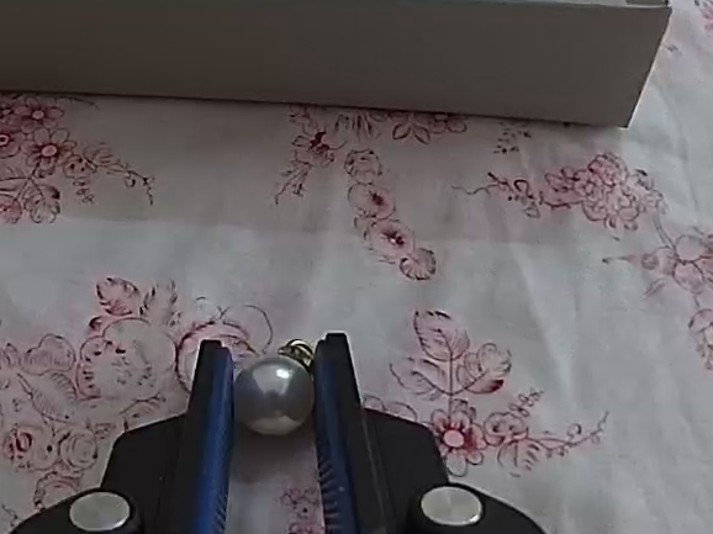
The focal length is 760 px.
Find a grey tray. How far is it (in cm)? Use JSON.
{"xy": [79, 46], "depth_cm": 16.1}
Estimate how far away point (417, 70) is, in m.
0.156
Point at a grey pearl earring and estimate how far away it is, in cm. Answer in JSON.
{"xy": [273, 397], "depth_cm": 12.1}
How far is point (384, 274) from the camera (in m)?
0.143
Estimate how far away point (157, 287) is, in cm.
14.4
